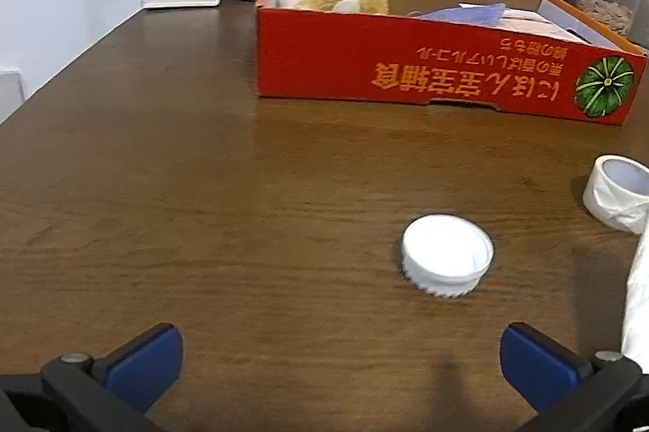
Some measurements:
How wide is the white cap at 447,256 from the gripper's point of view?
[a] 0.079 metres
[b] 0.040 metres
[b] 0.040 metres
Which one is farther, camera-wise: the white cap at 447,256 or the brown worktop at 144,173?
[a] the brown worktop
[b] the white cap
[a] the brown worktop
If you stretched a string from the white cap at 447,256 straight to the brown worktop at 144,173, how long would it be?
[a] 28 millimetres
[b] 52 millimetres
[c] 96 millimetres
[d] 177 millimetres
[d] 177 millimetres
